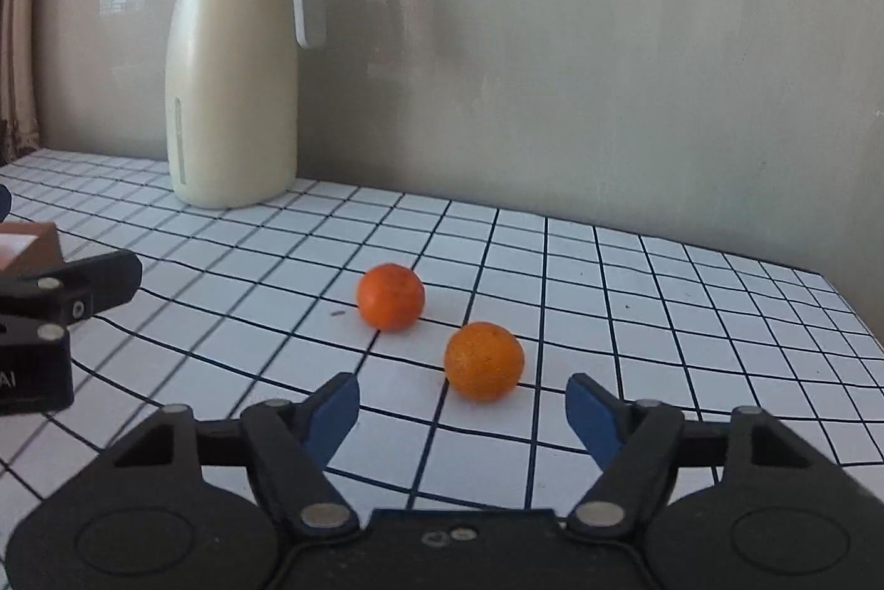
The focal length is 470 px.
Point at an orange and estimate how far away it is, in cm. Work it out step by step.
Pixel: (483, 358)
Opposite edges: (444, 361), (524, 361)
Size in pixels = 524 - 444 = 80 px
Real size ~ 3.9 cm
Distance = focal length * real size / size in pixels = 470 * 3.9 / 80 = 22.9 cm
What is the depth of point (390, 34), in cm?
43.1
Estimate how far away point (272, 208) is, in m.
0.406
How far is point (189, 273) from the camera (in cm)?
29.8
